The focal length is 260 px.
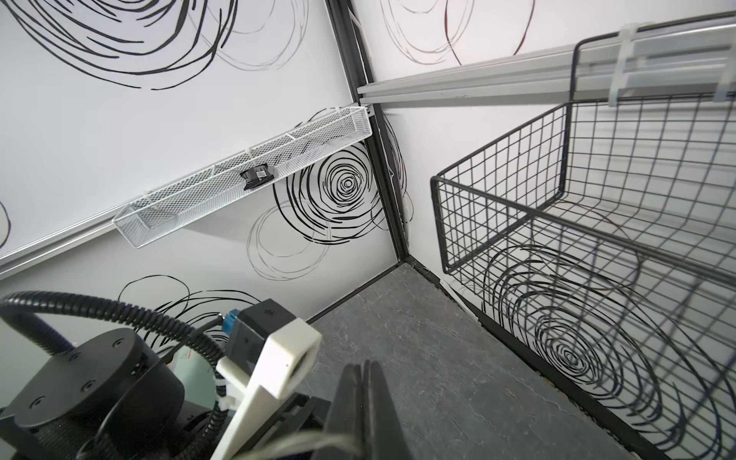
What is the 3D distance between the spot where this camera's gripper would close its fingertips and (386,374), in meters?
0.443

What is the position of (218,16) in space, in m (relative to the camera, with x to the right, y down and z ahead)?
(-0.240, -0.336, 0.435)

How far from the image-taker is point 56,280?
0.460 m

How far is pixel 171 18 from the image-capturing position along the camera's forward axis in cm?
41.1

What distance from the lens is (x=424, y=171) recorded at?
0.554 m

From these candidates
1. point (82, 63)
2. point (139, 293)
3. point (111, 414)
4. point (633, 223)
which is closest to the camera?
point (111, 414)

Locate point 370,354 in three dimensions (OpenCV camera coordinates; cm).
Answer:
(2.1, 23.9, 52.7)

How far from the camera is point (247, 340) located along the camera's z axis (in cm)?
13.8

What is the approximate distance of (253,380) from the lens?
0.138m

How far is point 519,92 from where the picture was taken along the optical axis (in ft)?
0.837

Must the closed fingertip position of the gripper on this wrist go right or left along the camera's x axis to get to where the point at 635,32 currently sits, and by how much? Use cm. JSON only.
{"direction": "right", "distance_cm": 18.0}

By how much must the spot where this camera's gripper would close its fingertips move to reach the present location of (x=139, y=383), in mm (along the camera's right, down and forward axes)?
(-133, 35, 59)

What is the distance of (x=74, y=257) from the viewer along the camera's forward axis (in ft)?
1.510

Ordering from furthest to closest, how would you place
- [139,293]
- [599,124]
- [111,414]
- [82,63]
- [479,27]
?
1. [139,293]
2. [82,63]
3. [479,27]
4. [599,124]
5. [111,414]

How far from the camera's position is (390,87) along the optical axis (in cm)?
44.5

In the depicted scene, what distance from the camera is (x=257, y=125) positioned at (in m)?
0.514

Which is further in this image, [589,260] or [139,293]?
[139,293]

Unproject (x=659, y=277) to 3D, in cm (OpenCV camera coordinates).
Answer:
(30.6, 4.6, 26.3)

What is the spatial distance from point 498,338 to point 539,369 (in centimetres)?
7.6

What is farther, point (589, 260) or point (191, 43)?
point (191, 43)

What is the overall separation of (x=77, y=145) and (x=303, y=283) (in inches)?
18.90

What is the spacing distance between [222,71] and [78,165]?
0.904 feet

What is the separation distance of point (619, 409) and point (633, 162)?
340mm

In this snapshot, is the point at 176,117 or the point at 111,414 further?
the point at 176,117

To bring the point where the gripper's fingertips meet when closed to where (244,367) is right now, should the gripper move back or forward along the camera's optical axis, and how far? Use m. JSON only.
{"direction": "forward", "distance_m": 0.047}

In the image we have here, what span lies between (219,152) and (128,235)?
0.199 metres

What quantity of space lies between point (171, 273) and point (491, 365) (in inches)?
25.31
